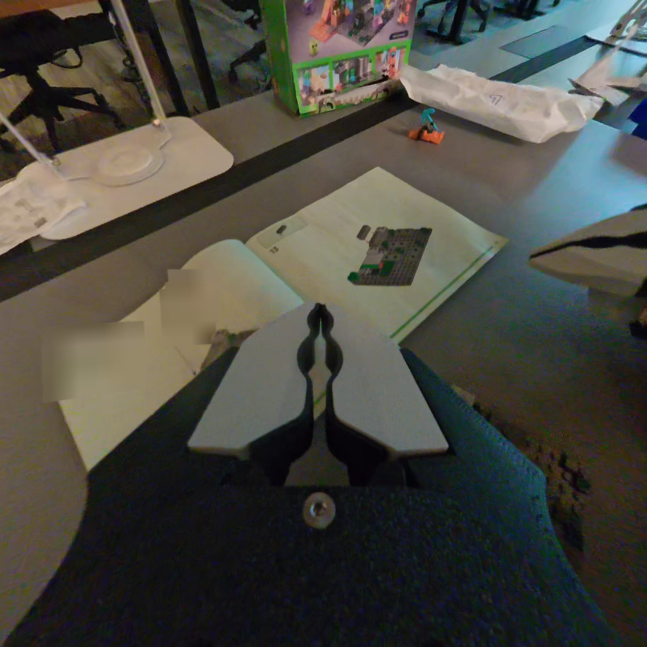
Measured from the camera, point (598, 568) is 6.1 inches away.
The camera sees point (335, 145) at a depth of 14.5 inches.
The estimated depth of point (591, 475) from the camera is 7.0 inches.
